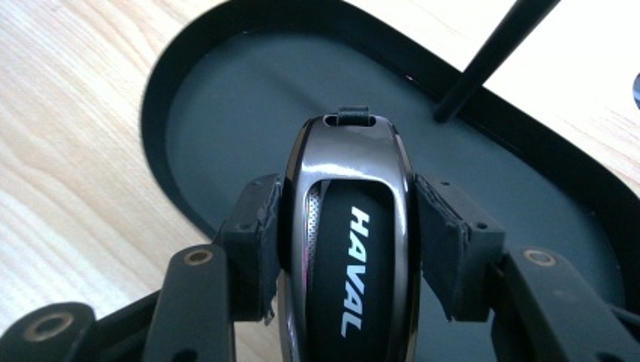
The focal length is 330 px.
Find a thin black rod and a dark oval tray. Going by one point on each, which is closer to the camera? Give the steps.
Thin black rod: at (489, 56), depth ≈ 14.2 cm
Dark oval tray: at (228, 98), depth ≈ 21.0 cm
Compare the depths: 14.2 < 21.0
Closer: thin black rod
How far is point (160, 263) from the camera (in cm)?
18.6
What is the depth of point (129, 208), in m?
0.194
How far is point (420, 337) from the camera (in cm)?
17.5
